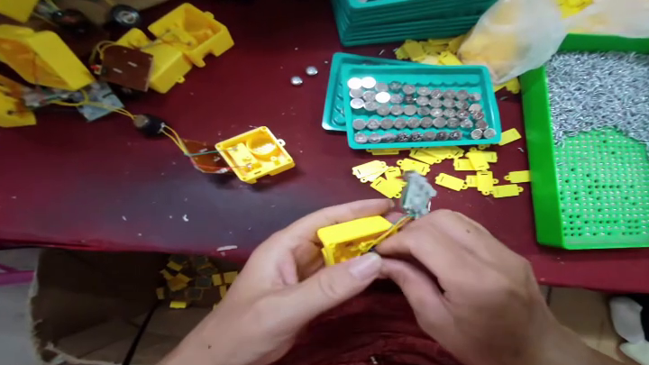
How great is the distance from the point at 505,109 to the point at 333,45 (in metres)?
0.178

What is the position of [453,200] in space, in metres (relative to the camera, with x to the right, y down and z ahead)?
(0.115, 0.022, 0.243)

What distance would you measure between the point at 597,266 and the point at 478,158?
0.169 meters

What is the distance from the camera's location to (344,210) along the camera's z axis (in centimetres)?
17.7

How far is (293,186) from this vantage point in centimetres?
25.2

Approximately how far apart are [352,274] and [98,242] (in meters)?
0.226

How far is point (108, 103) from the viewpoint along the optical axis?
263 mm

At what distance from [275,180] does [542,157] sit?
22.8 centimetres

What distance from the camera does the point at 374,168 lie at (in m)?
0.249

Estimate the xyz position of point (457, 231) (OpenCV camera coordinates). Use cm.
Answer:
(6.7, 3.3, 13.7)

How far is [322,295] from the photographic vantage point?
123 millimetres

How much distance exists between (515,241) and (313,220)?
19.1 centimetres

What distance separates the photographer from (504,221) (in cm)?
23.7

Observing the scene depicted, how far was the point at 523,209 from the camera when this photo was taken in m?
0.238

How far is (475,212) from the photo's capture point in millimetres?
240

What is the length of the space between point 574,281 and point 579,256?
3.1 centimetres

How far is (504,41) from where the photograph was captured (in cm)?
23.9

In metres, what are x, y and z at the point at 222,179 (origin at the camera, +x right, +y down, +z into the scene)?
(-0.083, -0.002, 0.256)
